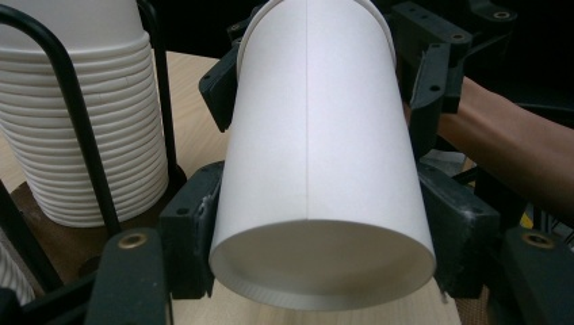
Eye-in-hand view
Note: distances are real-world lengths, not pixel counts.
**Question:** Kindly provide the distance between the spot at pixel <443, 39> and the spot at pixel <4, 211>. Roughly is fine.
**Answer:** About 0.17 meters, straight-line.

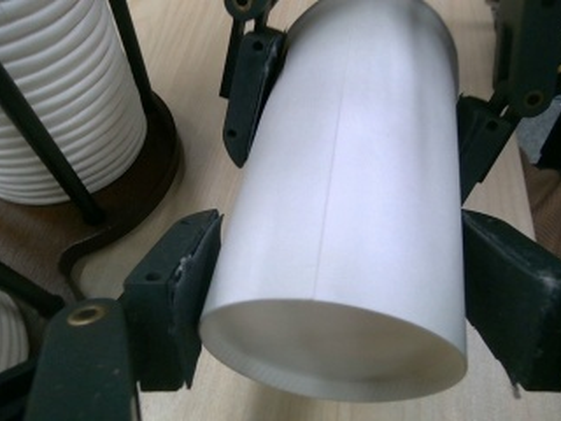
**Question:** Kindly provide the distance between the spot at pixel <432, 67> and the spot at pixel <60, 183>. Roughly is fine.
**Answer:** About 0.12 meters, straight-line.

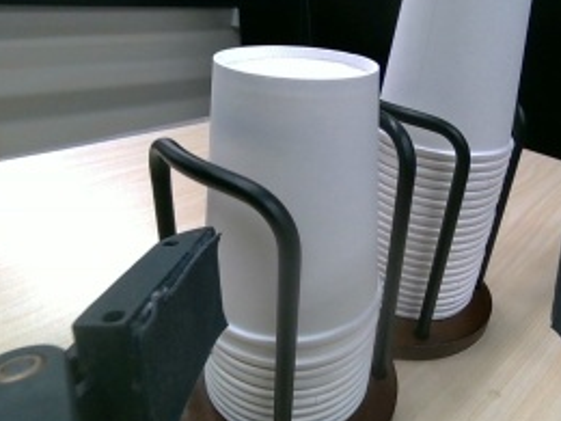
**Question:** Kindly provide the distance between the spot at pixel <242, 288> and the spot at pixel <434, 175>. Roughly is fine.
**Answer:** About 0.11 meters, straight-line.

